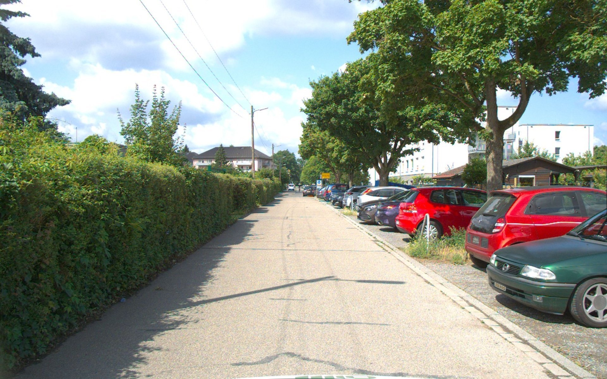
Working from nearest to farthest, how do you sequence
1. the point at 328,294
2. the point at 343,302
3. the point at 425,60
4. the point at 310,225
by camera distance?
1. the point at 343,302
2. the point at 328,294
3. the point at 425,60
4. the point at 310,225

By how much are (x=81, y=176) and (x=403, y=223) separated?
9716 millimetres

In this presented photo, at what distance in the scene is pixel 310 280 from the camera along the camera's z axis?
822 cm

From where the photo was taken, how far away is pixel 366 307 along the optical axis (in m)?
6.46

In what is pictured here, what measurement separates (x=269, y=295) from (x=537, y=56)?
26.2 ft

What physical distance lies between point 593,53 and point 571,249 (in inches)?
131

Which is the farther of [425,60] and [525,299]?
[425,60]

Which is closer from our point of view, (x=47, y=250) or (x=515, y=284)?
(x=47, y=250)

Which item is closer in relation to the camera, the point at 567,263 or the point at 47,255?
the point at 47,255

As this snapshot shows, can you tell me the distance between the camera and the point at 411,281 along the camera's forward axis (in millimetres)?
8310

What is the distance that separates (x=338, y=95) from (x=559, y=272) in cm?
1892

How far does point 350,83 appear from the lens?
2390cm

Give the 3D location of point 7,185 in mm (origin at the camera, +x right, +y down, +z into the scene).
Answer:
(-2383, -5, 4040)

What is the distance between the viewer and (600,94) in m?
9.35

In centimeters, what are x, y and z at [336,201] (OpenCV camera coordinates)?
(182, 98, 3345)

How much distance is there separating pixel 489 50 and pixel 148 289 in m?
6.58

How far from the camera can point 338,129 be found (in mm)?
27731

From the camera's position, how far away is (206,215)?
13.7 m

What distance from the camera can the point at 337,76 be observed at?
2404cm

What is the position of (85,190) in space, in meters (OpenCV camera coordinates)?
(-2.24, 0.04, 5.13)

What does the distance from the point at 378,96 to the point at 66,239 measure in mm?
7511

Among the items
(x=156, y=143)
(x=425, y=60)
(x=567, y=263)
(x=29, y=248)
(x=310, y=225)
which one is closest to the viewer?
(x=29, y=248)

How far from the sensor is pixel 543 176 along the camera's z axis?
1127 inches
